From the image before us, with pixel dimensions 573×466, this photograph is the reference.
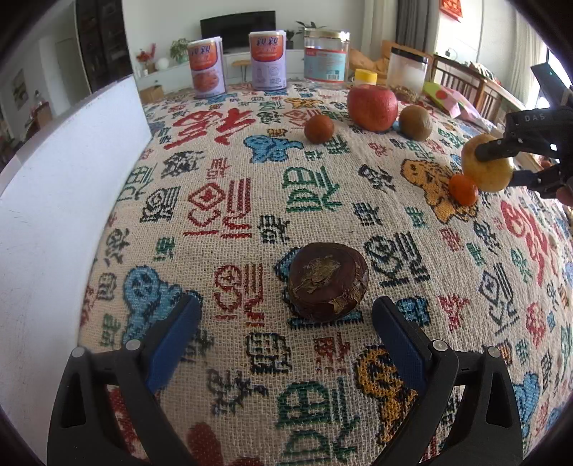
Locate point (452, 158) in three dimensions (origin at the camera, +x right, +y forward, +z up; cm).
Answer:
(22.2, 21.3, 10.3)

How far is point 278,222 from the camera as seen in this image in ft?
0.49

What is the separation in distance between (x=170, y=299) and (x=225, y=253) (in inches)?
1.78

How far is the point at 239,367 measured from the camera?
9.4 centimetres

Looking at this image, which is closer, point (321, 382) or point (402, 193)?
point (321, 382)

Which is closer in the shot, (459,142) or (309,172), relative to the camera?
(309,172)

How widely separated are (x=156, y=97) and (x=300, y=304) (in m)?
2.80

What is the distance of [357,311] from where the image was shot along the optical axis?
111mm

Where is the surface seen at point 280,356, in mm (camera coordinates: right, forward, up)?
(-1, 98, -58)

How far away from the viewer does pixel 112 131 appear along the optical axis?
0.499 ft

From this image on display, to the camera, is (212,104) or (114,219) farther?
(212,104)

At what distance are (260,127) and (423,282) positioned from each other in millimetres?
232

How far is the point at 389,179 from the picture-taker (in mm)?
178

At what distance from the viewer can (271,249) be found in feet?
0.45

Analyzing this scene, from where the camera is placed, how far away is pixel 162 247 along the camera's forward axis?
0.14 meters

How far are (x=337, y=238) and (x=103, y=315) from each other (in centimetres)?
16.8

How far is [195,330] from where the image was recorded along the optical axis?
0.331ft

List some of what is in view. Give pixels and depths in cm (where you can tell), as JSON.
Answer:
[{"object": "white box", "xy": [53, 186]}, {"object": "dark brown fruit", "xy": [328, 283], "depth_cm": 9.8}]
